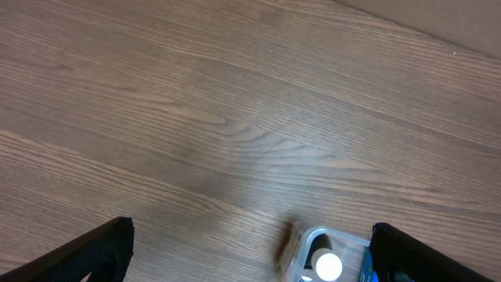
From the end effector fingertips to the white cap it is 224 mm.
